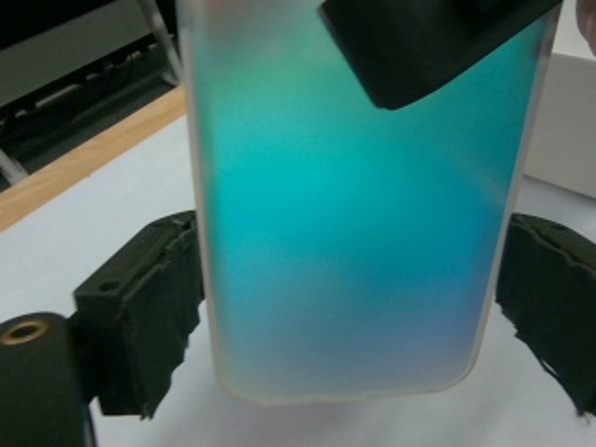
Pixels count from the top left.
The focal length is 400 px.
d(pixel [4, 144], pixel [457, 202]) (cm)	209.0
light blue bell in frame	NO
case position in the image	[349, 231]
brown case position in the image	Brown case not visible
